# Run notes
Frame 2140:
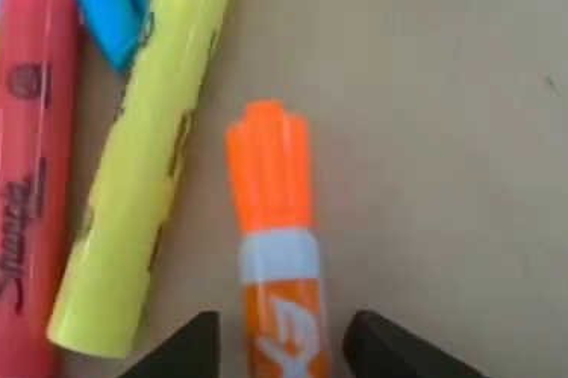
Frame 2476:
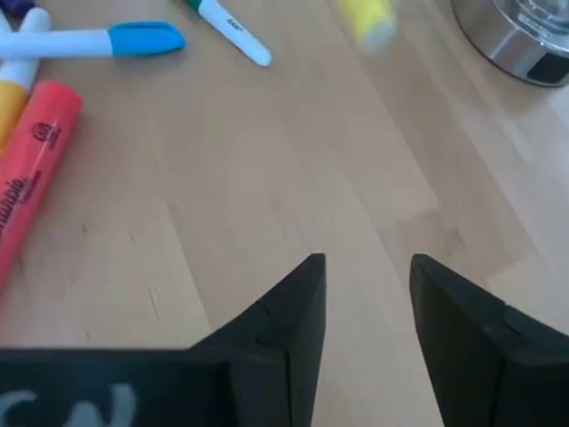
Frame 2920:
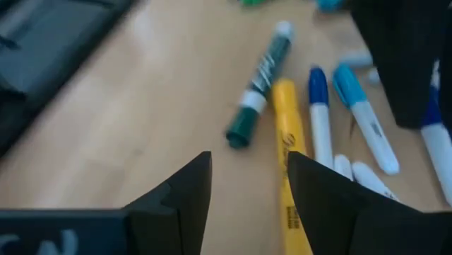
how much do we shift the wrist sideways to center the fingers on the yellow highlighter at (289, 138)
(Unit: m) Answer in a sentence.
Centering the tool tip on the yellow highlighter at (289, 138) calls for a sideways translation of 0.028 m right.

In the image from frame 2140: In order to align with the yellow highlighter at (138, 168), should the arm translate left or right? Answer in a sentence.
With respect to the fingers, the yellow highlighter at (138, 168) is located on the left.

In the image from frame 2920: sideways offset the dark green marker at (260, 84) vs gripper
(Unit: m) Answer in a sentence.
The lateral offset of the dark green marker at (260, 84) from the gripper fingertips is 0.015 m right.

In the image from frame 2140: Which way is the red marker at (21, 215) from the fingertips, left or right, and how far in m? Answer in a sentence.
The lateral shift required before the jaws line up with the red marker at (21, 215) is 0.057 m left.

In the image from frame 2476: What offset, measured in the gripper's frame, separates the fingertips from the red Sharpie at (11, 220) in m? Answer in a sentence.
The TCP reaches the red Sharpie at (11, 220) after a tool-frame translation of 0.132 m left, 0.003 m up and 0.038 m forward.

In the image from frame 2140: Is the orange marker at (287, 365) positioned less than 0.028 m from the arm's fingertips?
Yes.

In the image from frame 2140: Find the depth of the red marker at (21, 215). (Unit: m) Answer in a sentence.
The red marker at (21, 215) has a depth from the camera of 0.103 m.

